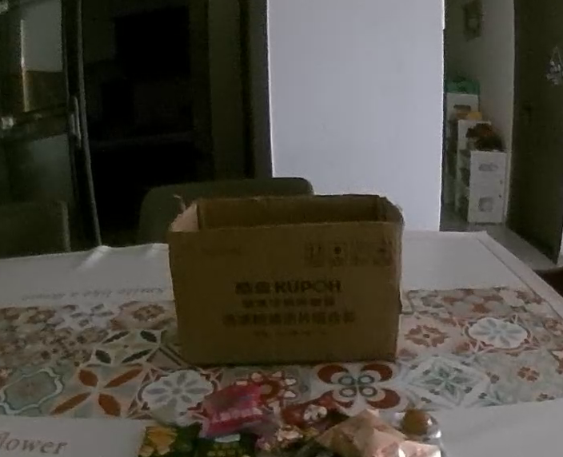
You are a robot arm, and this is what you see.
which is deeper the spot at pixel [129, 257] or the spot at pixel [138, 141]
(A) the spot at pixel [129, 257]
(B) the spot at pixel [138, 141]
(B)
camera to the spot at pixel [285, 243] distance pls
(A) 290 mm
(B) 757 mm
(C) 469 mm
(C)
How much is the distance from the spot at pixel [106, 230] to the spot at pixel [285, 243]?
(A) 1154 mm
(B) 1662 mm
(B)
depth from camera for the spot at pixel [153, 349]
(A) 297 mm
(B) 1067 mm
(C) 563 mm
(C)
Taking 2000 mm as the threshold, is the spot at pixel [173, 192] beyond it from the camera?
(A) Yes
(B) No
(B)
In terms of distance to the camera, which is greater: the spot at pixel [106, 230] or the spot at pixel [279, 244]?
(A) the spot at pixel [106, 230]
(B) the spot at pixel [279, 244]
(A)
